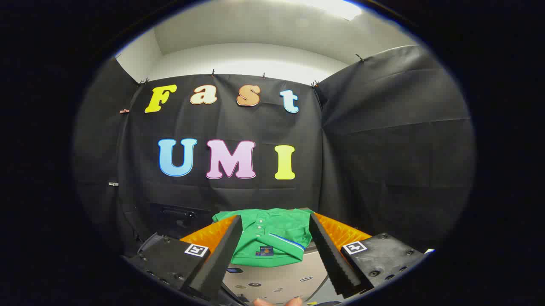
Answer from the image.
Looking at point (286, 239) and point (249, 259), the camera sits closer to point (249, 259).
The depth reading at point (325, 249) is 8 cm.
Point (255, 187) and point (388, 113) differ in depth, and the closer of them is point (388, 113).
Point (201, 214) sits 48 cm from the camera.
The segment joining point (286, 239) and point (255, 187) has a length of 74 cm.
